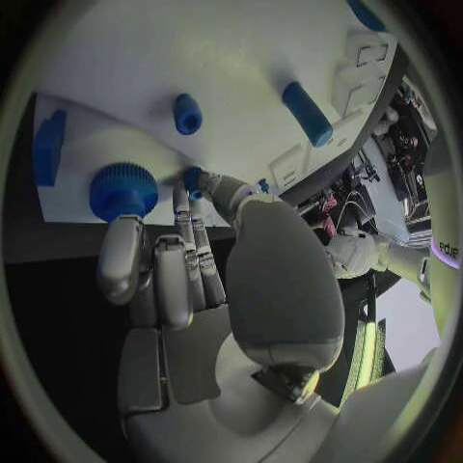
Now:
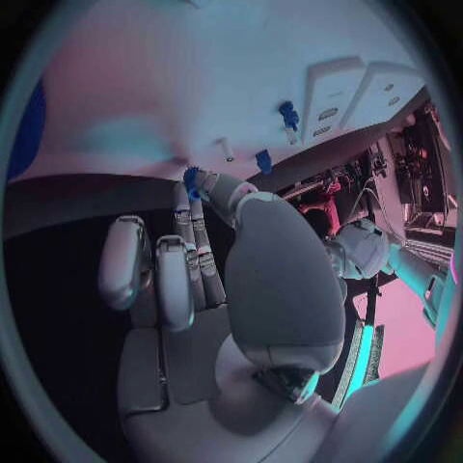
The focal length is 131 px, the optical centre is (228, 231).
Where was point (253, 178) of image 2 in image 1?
hidden
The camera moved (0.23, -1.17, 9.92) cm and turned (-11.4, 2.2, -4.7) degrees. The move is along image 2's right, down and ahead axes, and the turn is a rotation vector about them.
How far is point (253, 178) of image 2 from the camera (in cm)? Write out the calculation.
In image 1: hidden, so can't triangulate
Depth by eye ~ 27.5 cm
